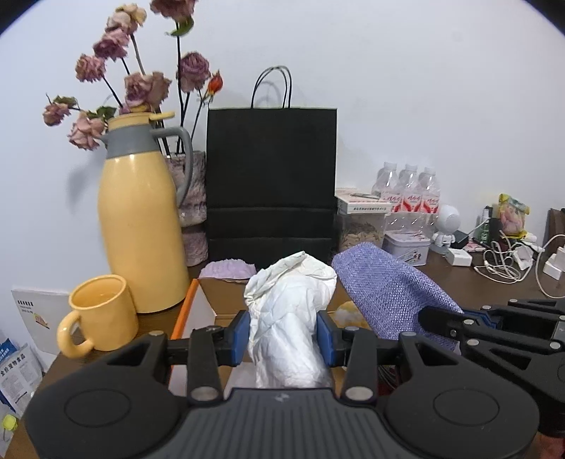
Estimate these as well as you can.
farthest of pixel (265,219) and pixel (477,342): pixel (265,219)
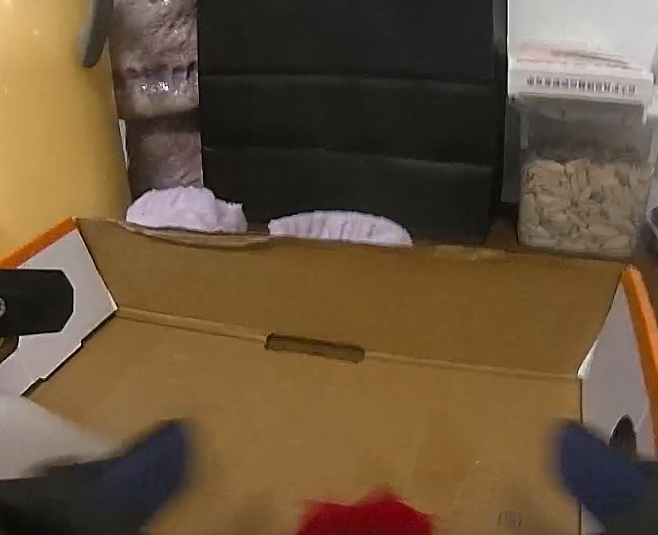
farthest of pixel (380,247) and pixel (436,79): pixel (436,79)
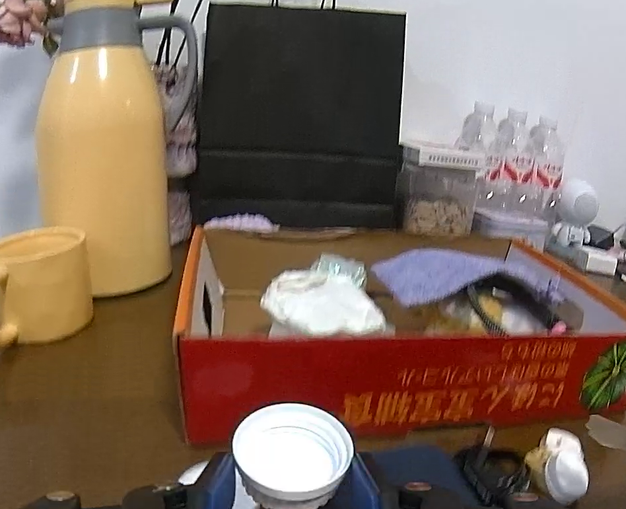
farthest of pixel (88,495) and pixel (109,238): pixel (109,238)
